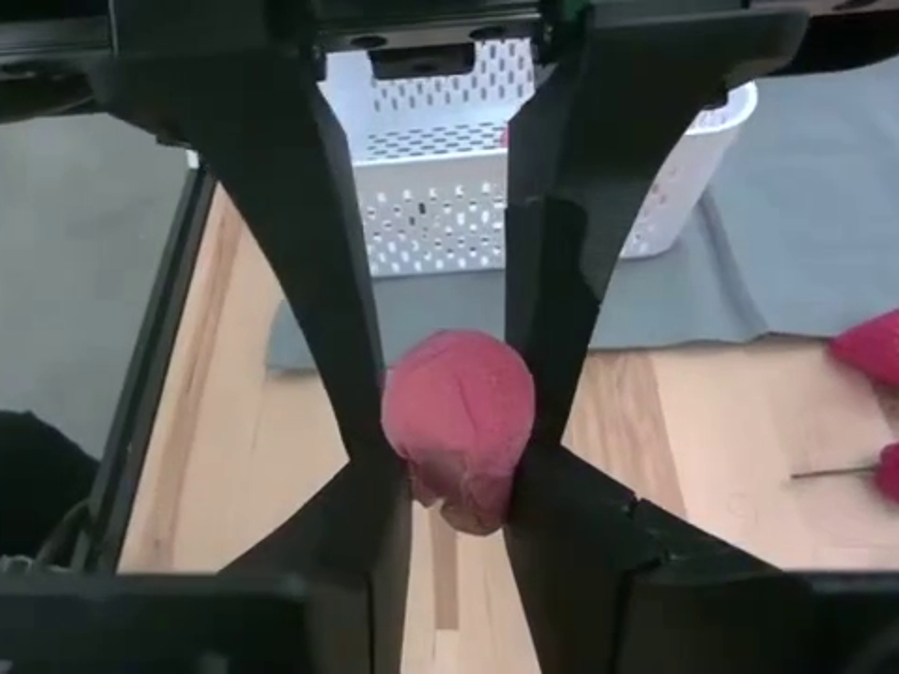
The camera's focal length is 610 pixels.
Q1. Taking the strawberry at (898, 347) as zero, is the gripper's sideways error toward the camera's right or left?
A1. left

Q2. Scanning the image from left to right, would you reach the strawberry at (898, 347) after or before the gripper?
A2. after

